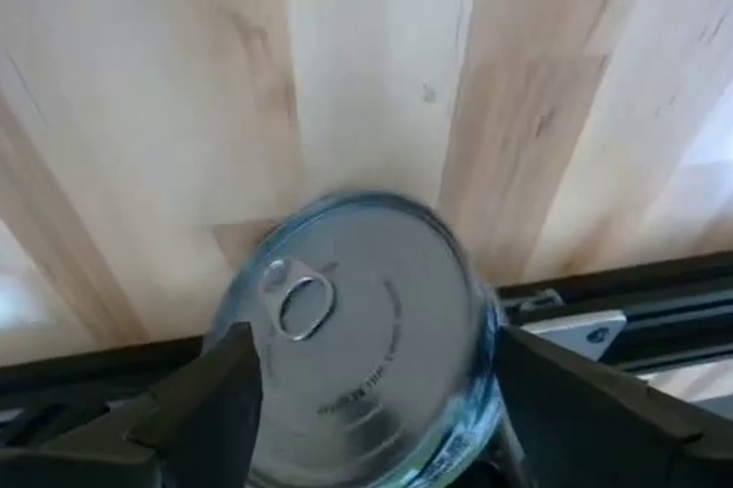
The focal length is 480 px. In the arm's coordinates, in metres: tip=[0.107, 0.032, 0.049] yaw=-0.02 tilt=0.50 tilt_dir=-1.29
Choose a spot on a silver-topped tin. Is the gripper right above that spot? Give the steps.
Silver-topped tin: pixel (357, 347)
Going straight down, the gripper lands at: (351, 216)
Offset right in the image ≈ -0.005 m
Offset up in the image ≈ -0.014 m
Image right, in the arm's axes = (cos(yaw), sin(yaw)) = (cos(-0.02), sin(-0.02)) = (1.000, -0.020)
Image up, in the arm's axes = (-sin(yaw), cos(yaw)) = (0.020, 1.000)
Move = offset right × image right + offset up × image up = -0.005 × (1.000, -0.020) + (-0.014) × (0.020, 1.000) = (-0.005, -0.014) m
Goal = tip + move = (0.107, 0.032) + (-0.005, -0.014) = (0.102, 0.018) m
Length of the move = √((-0.005)² + (-0.014)²) = 0.015 m
Lined up (within 0.02 m)? 0.015 < 0.02, so yes
